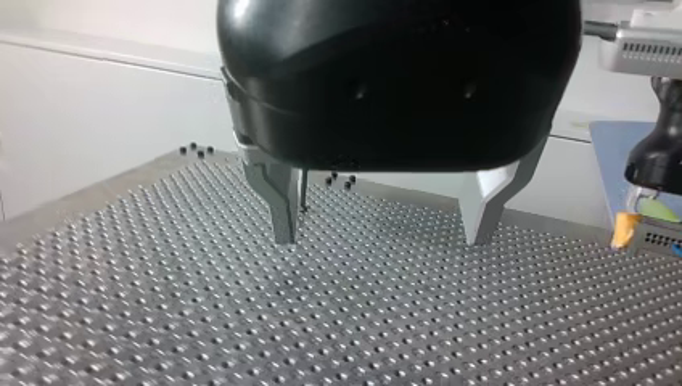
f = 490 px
The surface at (473,351) is how far from the camera? -> Estimated at 40.4 centimeters.
When you look at this photo, can you tell me which of the two, the surface at (131,156) or the surface at (605,129), is positioned farther away from the camera that took it? -> That would be the surface at (131,156).
Compare the depth of the surface at (528,283) and the surface at (209,78); which is closer to the camera? -> The surface at (528,283), I think.
Where along the depth axis is the surface at (636,335), counting from the camera? -> That's 45.7 centimeters.
